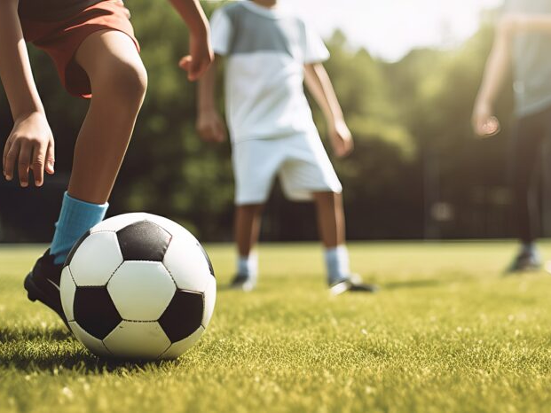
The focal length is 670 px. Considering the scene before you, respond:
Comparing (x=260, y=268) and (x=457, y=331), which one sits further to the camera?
(x=260, y=268)

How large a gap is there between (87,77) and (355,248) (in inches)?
693

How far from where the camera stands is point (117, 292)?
2.04m

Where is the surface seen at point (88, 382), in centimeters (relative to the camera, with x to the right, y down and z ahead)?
(-48, 46, 176)

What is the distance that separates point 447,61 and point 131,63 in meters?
37.5

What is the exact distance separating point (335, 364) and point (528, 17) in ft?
15.7

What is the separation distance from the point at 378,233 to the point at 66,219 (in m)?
29.1

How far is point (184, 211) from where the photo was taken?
85.9 feet

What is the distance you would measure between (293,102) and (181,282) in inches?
116

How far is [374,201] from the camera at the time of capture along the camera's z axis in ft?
108

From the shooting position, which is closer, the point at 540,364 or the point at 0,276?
the point at 540,364

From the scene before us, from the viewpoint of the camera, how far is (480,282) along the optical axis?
17.7ft

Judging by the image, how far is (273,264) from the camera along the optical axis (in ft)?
32.8

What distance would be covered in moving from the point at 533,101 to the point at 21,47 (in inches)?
199

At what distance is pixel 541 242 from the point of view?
24150 mm

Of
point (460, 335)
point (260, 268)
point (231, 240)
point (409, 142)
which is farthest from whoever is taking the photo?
point (409, 142)

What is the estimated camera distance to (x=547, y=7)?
19.7ft

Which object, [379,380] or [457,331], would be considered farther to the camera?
[457,331]

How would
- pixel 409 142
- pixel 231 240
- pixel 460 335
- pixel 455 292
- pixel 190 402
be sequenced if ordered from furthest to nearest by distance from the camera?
pixel 409 142 > pixel 231 240 > pixel 455 292 > pixel 460 335 > pixel 190 402

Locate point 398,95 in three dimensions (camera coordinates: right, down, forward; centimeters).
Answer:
(891, -804, 4766)

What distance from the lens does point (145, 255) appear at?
2101 mm

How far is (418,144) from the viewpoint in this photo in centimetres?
3741

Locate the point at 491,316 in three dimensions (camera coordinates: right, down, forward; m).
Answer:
(1.06, 0.54, 3.21)
